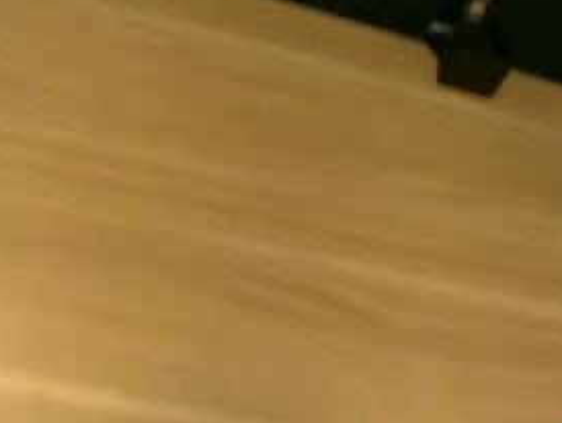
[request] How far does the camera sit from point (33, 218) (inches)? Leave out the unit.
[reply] 15.6
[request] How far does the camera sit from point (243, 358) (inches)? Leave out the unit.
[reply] 15.6
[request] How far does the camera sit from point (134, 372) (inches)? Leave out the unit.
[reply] 14.4
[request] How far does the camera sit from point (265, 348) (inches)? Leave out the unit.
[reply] 15.9
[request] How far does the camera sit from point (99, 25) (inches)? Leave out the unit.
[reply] 20.1
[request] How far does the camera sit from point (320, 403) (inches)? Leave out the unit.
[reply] 15.6
